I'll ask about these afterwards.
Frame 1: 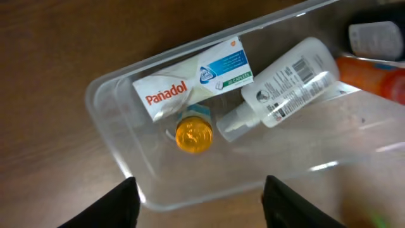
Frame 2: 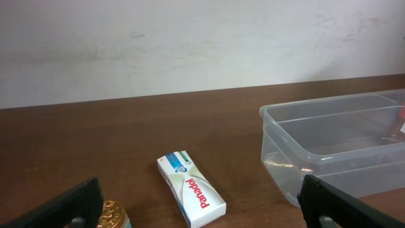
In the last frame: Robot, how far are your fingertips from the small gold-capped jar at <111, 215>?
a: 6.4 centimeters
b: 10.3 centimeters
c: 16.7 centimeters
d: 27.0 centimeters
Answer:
c: 16.7 centimeters
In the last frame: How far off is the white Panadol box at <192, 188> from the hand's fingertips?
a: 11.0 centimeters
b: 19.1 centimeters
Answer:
b: 19.1 centimeters
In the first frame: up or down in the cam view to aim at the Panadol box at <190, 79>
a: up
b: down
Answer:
a: up
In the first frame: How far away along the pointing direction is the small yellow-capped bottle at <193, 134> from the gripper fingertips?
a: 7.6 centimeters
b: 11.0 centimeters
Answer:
b: 11.0 centimeters
